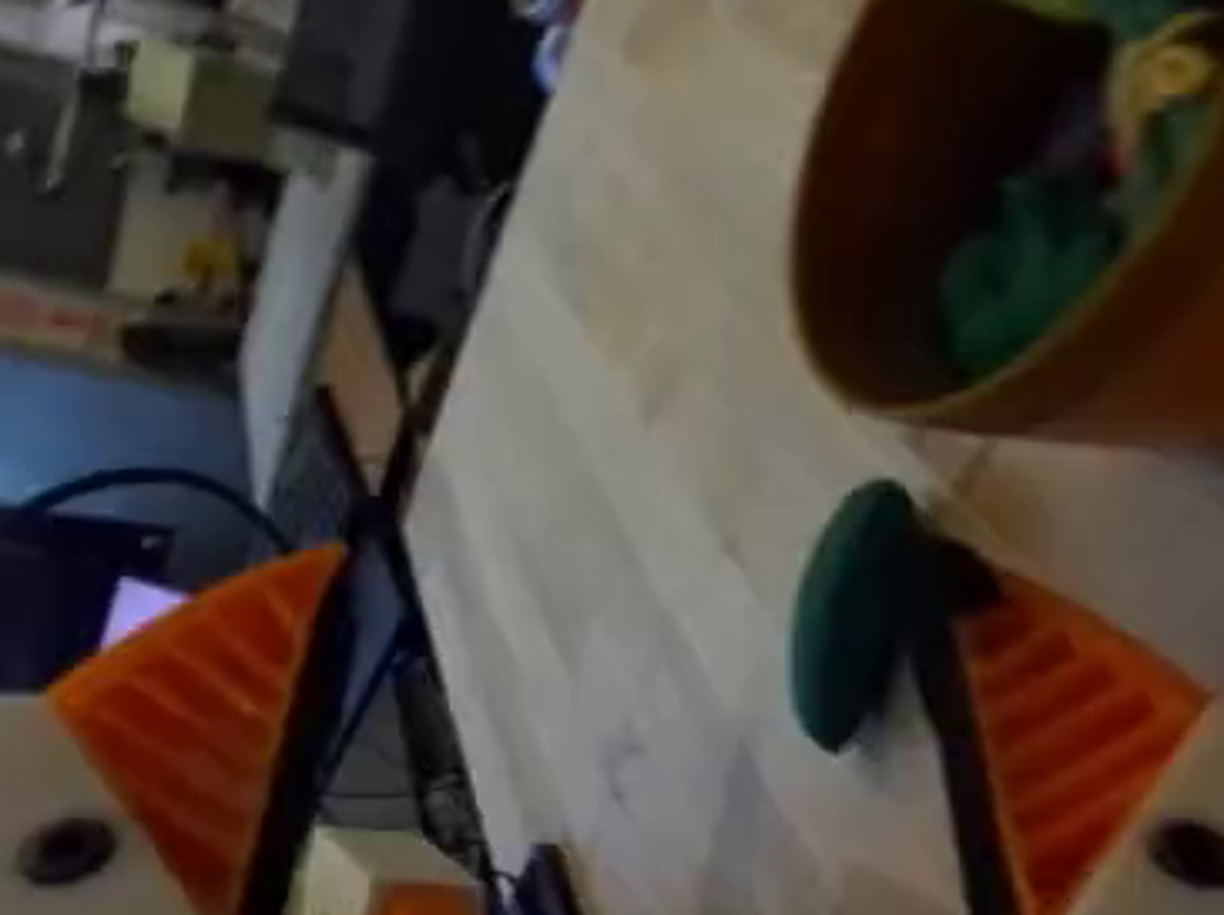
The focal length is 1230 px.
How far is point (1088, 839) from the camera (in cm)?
15.1
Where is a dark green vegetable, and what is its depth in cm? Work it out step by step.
Location: (860, 604)
Opposite edges: (820, 744), (891, 482)
Size in pixels = sqrt((891 - 820)^2 + (744 - 482)^2) = 271 px
Real size: about 8.9 cm
Distance = focal length * real size / size in pixels = 1230 * 8.9 / 271 = 40.4 cm
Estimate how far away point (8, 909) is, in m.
0.12
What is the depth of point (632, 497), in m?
0.62
